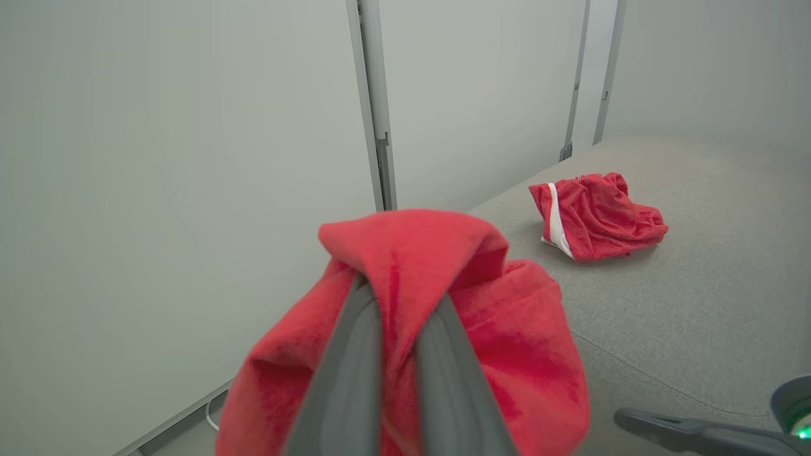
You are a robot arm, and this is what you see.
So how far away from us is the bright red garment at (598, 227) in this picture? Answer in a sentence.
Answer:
I'd say 453 millimetres.
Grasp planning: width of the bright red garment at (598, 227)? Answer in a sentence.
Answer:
I'd put it at 123 millimetres.
